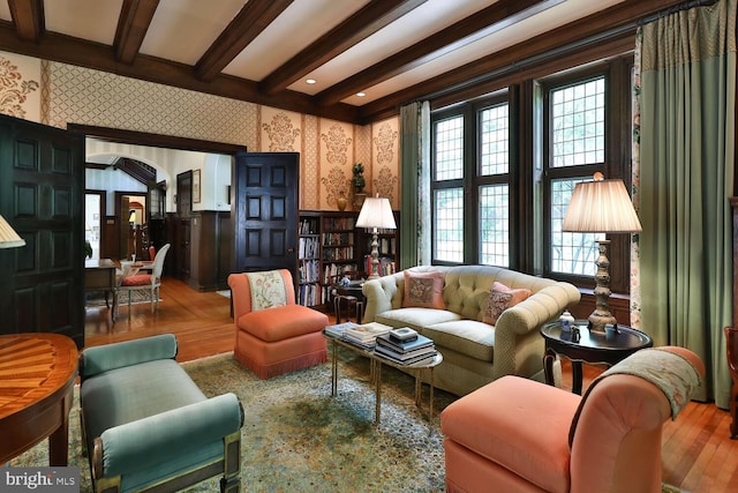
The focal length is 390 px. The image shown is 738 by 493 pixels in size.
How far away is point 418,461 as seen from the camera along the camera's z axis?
2.09 meters

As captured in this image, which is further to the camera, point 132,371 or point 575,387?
point 575,387

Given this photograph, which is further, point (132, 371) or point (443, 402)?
point (443, 402)

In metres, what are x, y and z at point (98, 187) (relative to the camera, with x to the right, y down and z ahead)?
(-7.69, -1.67, 11.04)

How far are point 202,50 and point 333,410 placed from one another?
389 cm

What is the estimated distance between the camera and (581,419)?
1353 millimetres

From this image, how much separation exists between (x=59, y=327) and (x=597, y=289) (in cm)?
477

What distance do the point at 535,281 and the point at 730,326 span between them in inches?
50.1

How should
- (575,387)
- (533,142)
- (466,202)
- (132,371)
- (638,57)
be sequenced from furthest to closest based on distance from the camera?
(466,202) > (533,142) > (638,57) > (575,387) > (132,371)

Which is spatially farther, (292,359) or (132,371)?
(292,359)

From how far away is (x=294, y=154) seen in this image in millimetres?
5105

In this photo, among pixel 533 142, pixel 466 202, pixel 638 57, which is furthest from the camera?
pixel 466 202

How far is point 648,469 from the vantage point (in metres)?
1.45

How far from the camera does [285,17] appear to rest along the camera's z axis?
3.48 metres

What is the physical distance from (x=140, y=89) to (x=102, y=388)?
364 cm

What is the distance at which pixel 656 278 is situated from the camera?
3.02 meters

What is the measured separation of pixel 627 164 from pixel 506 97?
1.49m

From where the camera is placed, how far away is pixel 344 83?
4969 millimetres

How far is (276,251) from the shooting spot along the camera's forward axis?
16.9ft

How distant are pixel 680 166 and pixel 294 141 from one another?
4.37 m

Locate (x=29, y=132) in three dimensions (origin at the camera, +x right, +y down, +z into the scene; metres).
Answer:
(-3.04, -1.02, 3.47)

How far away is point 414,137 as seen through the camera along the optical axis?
16.4ft

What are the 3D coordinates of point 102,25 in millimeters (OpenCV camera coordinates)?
(-2533, -2090, 3682)
